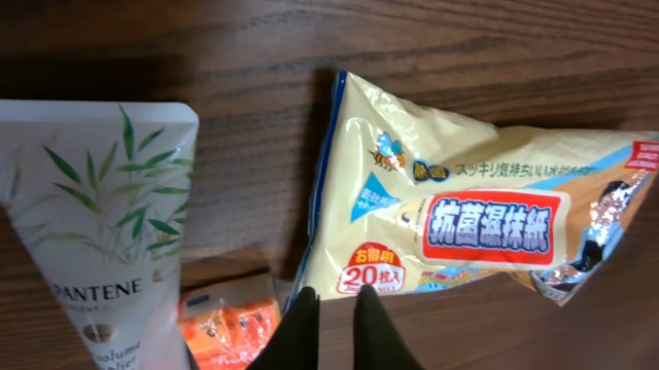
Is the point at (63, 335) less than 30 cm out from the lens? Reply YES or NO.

YES

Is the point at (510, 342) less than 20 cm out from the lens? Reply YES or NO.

NO

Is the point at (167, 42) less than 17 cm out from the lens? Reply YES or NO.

YES

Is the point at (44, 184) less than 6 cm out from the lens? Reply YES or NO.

NO

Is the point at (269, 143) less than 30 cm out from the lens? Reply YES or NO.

YES

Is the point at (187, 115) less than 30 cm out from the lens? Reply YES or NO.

YES

